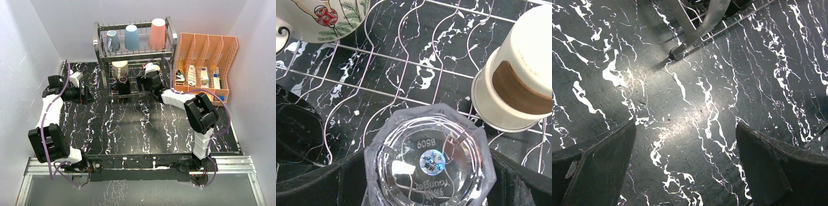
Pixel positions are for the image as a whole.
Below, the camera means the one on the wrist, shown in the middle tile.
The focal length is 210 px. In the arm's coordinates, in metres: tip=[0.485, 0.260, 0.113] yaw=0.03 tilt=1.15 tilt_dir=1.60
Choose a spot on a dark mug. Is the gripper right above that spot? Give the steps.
Dark mug: at (289, 121)
Where the gripper would land: (426, 151)
Gap right in the picture ≈ -0.102 m
Gap up in the picture ≈ 0.023 m
Picture right, in the arm's axes = (cos(yaw), sin(yaw)) = (cos(0.03), sin(0.03)) = (1.000, 0.030)
Picture up, in the arm's axes = (-sin(yaw), cos(yaw)) = (-0.030, 1.000)
Move = gap right × picture right + gap up × picture up = -0.102 × (1.000, 0.030) + 0.023 × (-0.030, 1.000) = (-0.103, 0.020) m
New position = tip + move = (0.485, 0.260) + (-0.103, 0.020) = (0.382, 0.280) m
Length of the move = √((-0.103)² + 0.020²) = 0.105 m
Lined up (within 0.02 m)? 0.105 ≥ 0.02, so no
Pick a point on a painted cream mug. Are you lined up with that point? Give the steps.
Painted cream mug: at (321, 18)
Where the gripper would land: (426, 151)
Gap right in the picture ≈ -0.095 m
Gap up in the picture ≈ 0.121 m
Picture right, in the arm's axes = (cos(yaw), sin(yaw)) = (cos(0.03), sin(0.03)) = (1.000, 0.030)
Picture up, in the arm's axes = (-sin(yaw), cos(yaw)) = (-0.030, 1.000)
Move = gap right × picture right + gap up × picture up = -0.095 × (1.000, 0.030) + 0.121 × (-0.030, 1.000) = (-0.099, 0.118) m
New position = tip + move = (0.485, 0.260) + (-0.099, 0.118) = (0.386, 0.378) m
Length of the move = √((-0.099)² + 0.118²) = 0.154 m
Lined up (within 0.02 m)? 0.154 ≥ 0.02, so no
